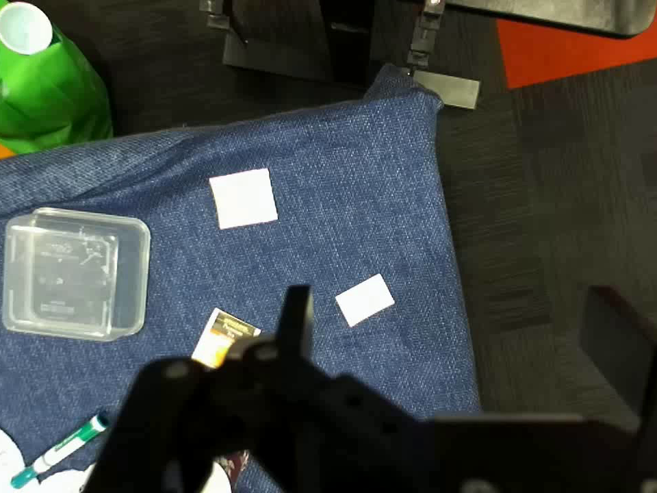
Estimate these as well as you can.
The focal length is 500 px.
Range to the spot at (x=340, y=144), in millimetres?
553 mm
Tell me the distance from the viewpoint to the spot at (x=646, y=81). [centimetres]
127 cm
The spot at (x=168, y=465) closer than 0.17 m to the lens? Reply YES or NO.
YES
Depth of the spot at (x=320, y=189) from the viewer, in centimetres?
56 cm
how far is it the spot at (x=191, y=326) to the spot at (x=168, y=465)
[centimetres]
51 cm
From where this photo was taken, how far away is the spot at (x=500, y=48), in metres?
1.26 m
